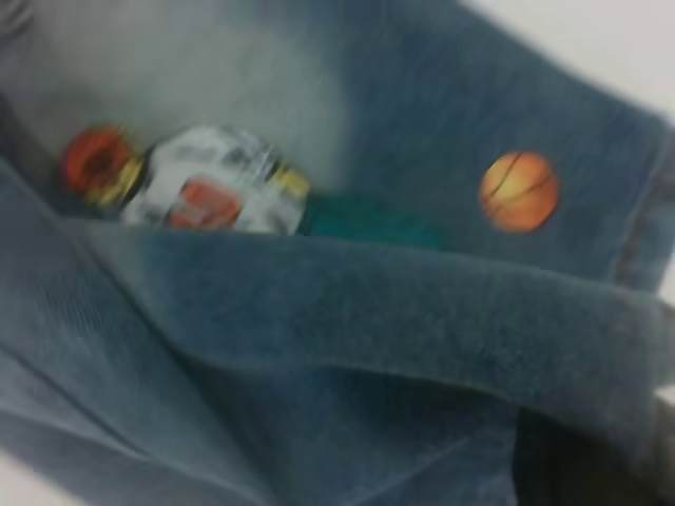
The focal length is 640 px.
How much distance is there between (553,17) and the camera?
0.950ft

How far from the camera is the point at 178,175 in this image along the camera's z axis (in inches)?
10.08

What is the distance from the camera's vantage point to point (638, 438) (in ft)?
0.369

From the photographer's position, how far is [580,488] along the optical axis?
0.290 feet

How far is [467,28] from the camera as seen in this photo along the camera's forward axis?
0.935ft

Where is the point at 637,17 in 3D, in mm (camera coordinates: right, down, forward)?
(138, -109, 292)

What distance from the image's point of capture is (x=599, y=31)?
0.290 m

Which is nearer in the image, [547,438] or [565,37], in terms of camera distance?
[547,438]

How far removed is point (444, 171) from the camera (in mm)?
269

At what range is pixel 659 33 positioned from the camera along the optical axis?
0.291 metres

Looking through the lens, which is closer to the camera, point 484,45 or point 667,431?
point 667,431

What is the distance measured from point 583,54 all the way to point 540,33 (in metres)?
0.021

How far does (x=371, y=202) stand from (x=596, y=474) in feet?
0.596

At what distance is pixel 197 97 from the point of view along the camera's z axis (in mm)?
269

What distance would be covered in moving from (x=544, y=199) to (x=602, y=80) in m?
0.065

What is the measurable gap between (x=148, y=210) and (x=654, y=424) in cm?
19.7

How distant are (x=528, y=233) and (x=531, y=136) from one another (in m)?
0.043

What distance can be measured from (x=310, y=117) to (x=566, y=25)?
123mm

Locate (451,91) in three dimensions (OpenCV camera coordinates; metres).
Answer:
(0.052, -0.072, 0.278)

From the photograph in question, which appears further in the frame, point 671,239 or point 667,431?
point 671,239

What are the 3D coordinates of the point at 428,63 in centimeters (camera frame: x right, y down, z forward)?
(4.2, -8.5, 28.0)
